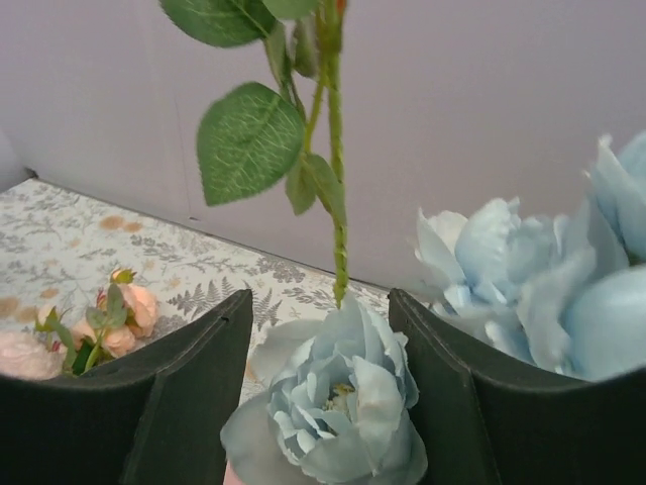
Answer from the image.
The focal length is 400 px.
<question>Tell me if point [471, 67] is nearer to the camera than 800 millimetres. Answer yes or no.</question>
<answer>Yes</answer>
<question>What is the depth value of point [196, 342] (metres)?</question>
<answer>Approx. 0.093 metres</answer>
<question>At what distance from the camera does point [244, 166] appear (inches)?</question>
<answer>Approx. 4.8 inches</answer>
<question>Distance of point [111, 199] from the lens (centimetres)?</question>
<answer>Approx. 72.2 centimetres</answer>
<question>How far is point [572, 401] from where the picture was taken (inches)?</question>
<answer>Approx. 1.7 inches</answer>
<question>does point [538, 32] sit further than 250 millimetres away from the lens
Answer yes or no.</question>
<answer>Yes</answer>
